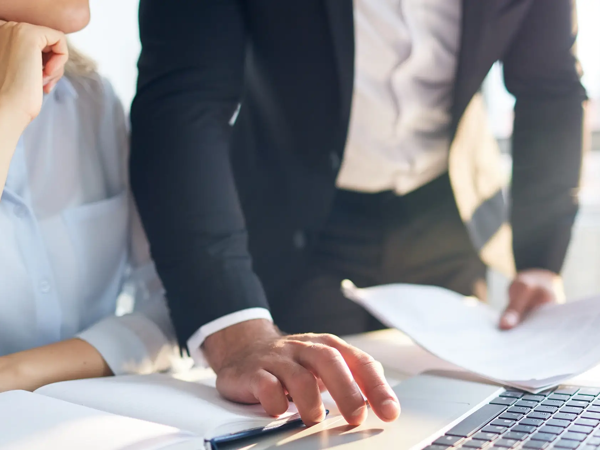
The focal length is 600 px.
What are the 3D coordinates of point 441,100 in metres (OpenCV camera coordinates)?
(0.26, -0.23, 1.10)

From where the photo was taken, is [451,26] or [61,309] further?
[451,26]

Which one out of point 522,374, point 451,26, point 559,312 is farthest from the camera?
point 451,26

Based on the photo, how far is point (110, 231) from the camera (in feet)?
3.22

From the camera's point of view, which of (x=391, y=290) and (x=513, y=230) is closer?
(x=391, y=290)

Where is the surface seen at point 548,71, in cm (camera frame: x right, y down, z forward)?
(47, -29, 112)

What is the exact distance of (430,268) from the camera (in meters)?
1.19

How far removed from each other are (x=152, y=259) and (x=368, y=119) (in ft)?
1.54

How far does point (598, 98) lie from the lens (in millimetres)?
2091

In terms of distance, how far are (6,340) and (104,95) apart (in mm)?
423

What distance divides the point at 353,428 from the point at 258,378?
0.10 m

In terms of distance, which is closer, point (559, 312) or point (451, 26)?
point (559, 312)

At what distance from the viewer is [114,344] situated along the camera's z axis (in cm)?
83

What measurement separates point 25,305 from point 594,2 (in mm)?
1977

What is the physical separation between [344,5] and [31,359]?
2.24 feet

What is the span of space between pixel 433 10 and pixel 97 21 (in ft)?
3.07

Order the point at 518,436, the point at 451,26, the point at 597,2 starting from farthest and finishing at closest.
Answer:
the point at 597,2 > the point at 451,26 > the point at 518,436

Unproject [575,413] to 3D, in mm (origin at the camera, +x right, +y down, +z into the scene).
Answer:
(258, 176, 551)

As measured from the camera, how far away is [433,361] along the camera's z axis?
0.84 m

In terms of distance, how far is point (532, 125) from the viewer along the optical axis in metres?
1.14

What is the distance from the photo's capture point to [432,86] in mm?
1095

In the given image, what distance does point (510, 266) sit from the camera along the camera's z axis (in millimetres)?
1215

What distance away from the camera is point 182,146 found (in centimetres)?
86
